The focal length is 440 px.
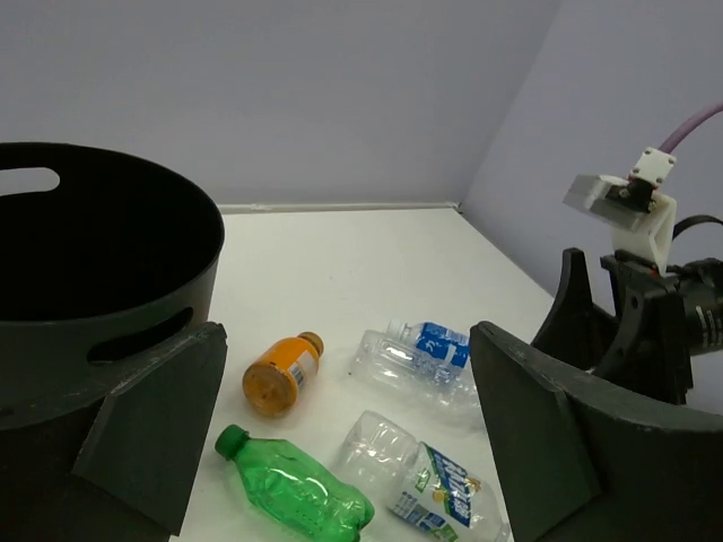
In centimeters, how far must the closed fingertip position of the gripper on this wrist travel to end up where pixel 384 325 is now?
52.3

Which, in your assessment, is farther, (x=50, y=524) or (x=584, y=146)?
(x=584, y=146)

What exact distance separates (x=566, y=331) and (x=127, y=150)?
64.4cm

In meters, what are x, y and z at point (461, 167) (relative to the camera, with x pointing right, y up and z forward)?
(0.232, 0.263, 1.057)

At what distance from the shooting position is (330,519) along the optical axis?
379 millimetres

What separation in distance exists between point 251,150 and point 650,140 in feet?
2.296

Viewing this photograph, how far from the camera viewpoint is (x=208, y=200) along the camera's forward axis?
33.6 cm

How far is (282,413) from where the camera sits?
1.628ft

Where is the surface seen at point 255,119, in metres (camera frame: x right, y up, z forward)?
(-0.179, 0.260, 0.724)

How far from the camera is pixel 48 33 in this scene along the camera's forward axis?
523mm

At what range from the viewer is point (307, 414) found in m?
0.506

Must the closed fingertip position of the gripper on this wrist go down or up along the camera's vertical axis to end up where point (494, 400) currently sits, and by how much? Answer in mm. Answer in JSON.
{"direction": "down", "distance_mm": 19}

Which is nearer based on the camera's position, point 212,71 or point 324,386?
point 324,386

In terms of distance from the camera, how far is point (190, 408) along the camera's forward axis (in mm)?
118

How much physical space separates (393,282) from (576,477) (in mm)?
684

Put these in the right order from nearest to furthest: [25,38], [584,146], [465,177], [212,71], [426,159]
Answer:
1. [25,38]
2. [212,71]
3. [584,146]
4. [426,159]
5. [465,177]

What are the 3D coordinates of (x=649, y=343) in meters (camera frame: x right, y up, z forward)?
(0.165, -0.039, 0.255)

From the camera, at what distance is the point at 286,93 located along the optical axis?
2.365ft

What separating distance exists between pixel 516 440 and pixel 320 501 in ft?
1.082

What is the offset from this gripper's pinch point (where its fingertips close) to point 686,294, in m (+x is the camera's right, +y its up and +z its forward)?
(0.215, 0.005, 0.135)

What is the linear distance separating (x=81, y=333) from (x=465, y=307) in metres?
0.633

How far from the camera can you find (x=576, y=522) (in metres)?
0.079

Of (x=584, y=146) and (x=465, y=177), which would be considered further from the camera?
(x=465, y=177)

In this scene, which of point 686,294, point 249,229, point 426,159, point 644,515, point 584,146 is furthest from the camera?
point 426,159

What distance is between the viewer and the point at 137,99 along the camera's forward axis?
0.617 metres

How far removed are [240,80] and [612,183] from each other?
1.900 feet

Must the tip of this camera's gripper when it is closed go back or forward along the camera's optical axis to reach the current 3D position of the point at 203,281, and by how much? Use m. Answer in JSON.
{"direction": "forward", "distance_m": 0.133}
